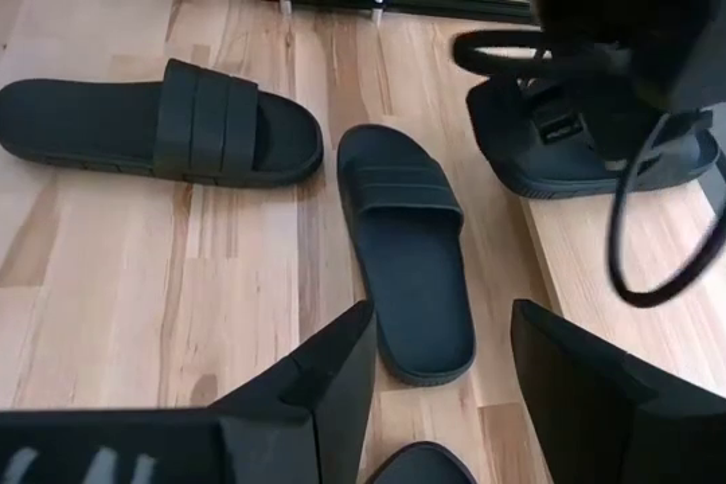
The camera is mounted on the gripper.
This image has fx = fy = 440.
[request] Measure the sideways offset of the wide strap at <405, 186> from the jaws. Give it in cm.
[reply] 1.4 centimetres to the left
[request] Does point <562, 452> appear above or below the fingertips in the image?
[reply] Below
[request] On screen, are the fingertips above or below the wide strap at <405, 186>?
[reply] Below
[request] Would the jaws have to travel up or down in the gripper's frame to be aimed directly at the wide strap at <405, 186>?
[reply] Down
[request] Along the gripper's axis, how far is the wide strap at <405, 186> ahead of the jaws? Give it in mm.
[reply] About 248 millimetres
